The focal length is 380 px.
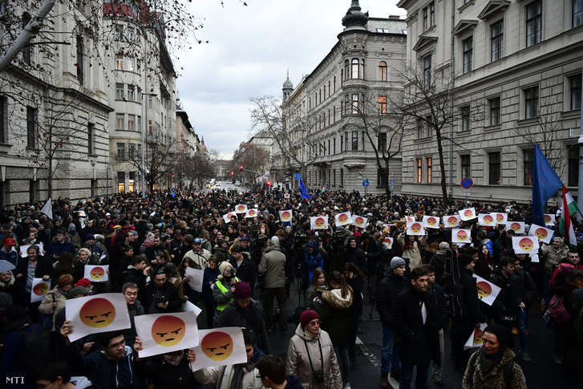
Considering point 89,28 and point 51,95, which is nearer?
point 89,28

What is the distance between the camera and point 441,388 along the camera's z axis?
5.36 meters

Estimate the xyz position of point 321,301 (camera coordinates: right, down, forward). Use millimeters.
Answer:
(407, 1423, 5094)

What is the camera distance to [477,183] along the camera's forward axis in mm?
25609

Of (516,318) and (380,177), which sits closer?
(516,318)

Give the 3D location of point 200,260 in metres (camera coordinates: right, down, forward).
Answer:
(-1.86, 1.34, 7.75)

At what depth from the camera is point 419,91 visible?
30.9 m

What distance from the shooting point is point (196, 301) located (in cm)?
689

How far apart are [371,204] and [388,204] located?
1734mm

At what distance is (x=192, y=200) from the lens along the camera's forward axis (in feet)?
98.9

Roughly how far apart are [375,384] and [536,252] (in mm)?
5371

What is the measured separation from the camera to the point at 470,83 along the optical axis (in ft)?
84.1

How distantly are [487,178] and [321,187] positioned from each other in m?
34.2

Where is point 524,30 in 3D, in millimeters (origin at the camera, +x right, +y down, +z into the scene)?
(13233, -9354, 21719)

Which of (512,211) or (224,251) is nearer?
(224,251)

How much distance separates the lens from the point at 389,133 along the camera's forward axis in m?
45.1

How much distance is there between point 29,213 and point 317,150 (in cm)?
4731

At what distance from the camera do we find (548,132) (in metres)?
19.2

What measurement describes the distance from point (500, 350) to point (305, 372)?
1.93 meters

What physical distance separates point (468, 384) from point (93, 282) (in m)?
6.79

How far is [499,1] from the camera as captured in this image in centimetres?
2303

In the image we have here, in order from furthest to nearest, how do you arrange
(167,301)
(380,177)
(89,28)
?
1. (380,177)
2. (89,28)
3. (167,301)

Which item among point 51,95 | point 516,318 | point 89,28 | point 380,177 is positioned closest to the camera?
point 516,318
